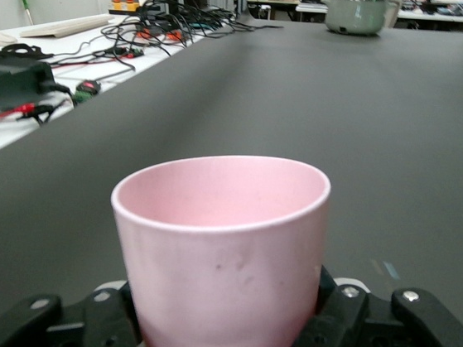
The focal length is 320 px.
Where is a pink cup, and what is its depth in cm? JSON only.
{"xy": [223, 233], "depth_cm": 7.8}
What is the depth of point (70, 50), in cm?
88.6
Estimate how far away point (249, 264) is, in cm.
8.2
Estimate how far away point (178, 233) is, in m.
0.08
